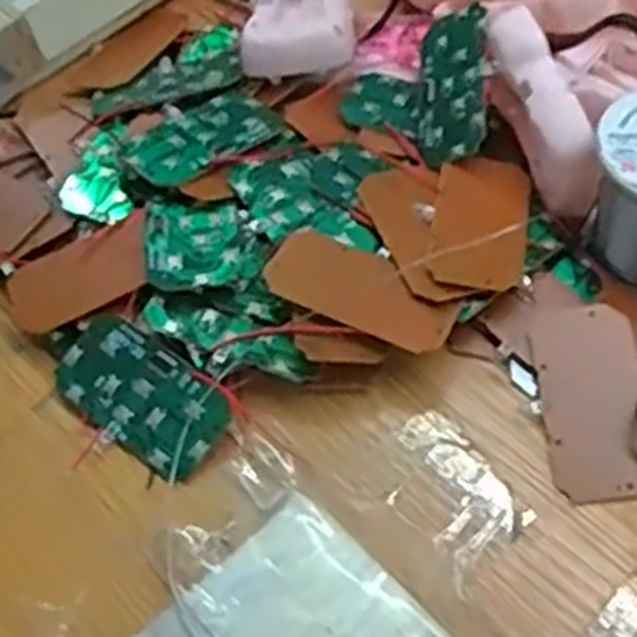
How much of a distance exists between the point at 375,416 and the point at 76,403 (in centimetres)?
11.7

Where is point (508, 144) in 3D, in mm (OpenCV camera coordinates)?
(86, -79, 429)

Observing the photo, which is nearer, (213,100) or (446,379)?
(446,379)

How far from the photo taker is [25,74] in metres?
0.491

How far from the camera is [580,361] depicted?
1.162 ft

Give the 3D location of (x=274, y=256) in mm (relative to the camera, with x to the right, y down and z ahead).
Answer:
(-17, -25, 377)

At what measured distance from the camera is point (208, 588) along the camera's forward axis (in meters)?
0.327

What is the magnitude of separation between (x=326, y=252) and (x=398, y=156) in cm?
7.1

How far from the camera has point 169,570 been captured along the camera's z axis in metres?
0.332

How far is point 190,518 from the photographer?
0.346 metres

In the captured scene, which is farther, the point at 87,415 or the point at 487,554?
the point at 87,415

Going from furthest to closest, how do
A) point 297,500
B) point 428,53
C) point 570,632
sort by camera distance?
point 428,53, point 297,500, point 570,632

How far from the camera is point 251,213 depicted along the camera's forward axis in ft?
1.298

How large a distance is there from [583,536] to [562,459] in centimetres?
2.8

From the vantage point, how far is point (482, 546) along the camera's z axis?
329 millimetres

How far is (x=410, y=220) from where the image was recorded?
38.5cm

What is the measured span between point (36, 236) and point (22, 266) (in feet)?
0.057

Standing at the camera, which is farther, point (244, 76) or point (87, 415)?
point (244, 76)

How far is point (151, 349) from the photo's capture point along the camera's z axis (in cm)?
37.5

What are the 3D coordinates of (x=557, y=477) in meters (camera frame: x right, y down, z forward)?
(0.085, 0.057, 0.338)

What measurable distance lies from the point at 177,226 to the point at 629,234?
182 mm

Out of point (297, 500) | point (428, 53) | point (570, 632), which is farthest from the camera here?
point (428, 53)

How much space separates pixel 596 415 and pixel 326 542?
108mm
